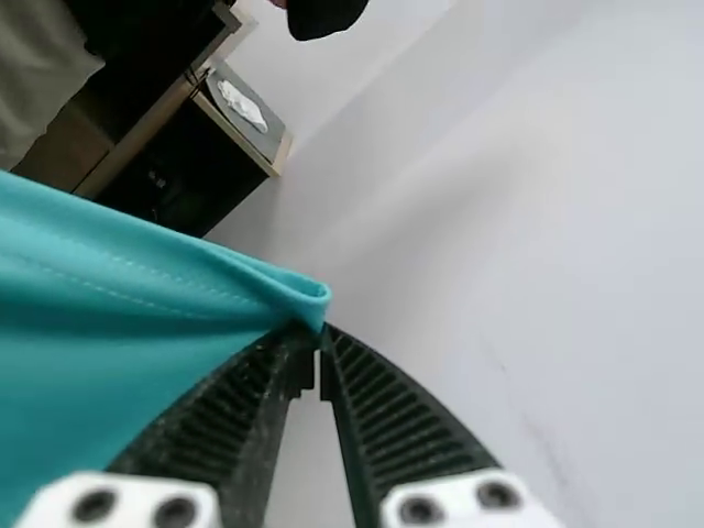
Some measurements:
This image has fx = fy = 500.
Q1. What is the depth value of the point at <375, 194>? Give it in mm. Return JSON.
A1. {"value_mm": 986}

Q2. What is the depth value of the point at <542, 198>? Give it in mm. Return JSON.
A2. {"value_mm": 731}

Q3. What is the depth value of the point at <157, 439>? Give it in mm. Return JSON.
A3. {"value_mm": 87}

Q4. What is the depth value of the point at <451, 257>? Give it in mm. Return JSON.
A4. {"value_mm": 791}

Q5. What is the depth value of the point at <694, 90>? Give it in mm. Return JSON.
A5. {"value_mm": 652}

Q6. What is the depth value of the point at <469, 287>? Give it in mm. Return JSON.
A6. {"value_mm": 738}

